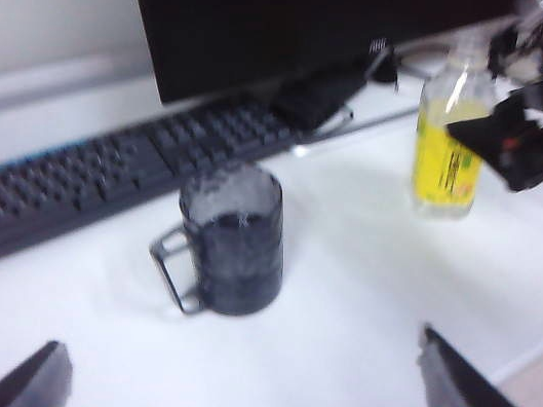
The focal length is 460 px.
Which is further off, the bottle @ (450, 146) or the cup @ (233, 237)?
the bottle
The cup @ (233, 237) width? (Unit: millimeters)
around 89 mm
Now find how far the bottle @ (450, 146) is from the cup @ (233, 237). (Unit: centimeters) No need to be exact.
around 20 cm
